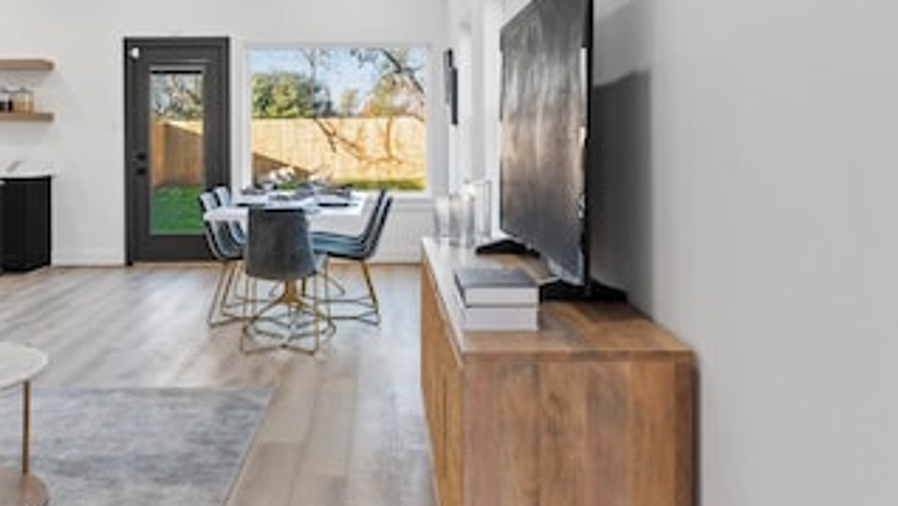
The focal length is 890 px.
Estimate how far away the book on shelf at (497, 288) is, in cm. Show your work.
Edges: (455, 284), (539, 284)
Physical span ≈ 19.3 cm
Span in pixels = 539 − 455 = 84 px
Distance = focal length × physical span ÷ span in pixels = 890 × 19.3 ÷ 84 = 204.5 cm
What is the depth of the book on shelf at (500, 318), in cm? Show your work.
Edges: (461, 320), (539, 319)
Physical span ≈ 17.6 cm
Span in pixels = √((539 − 461)² + (320 − 319)²) = 78 px
Distance = focal length × physical span ÷ span in pixels = 890 × 17.6 ÷ 78 = 200.8 cm
